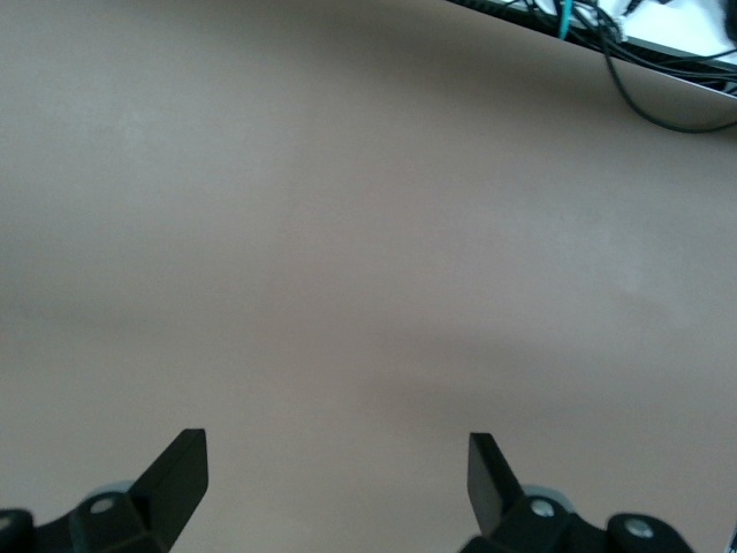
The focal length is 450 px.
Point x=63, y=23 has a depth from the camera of 509mm.
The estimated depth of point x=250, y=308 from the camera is 559mm.
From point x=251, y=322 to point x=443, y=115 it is 355mm.
